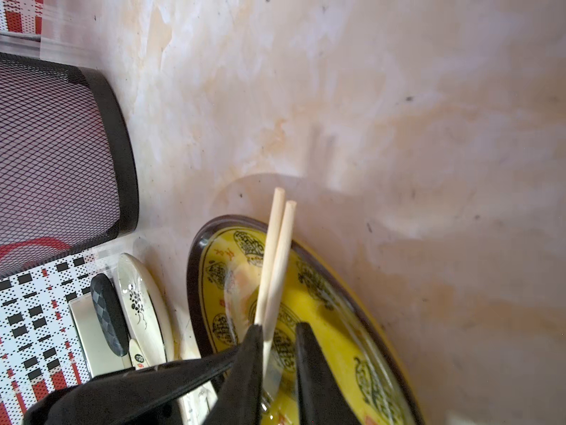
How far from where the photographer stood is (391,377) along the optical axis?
0.07 m

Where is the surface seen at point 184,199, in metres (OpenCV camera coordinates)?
(-0.076, -0.009, 0.182)

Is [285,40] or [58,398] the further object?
[58,398]

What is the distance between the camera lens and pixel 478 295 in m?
0.07

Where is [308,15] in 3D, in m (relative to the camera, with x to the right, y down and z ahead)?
(0.009, -0.065, 0.083)

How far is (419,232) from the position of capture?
75 millimetres

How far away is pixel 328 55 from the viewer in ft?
0.27

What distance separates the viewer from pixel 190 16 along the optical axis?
5.02 inches

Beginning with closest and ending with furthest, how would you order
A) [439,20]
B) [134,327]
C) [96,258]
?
[439,20], [134,327], [96,258]

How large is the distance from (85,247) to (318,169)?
0.29m

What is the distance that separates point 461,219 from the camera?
2.65 inches

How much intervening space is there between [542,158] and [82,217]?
310 millimetres

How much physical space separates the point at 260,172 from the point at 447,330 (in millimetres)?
92

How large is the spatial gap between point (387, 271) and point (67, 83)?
0.29 meters

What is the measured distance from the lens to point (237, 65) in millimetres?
112

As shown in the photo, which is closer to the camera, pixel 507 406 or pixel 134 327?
pixel 507 406

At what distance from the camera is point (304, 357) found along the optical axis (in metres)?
0.08

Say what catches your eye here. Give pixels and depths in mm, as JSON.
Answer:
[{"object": "sticks", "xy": [274, 258], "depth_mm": 98}]
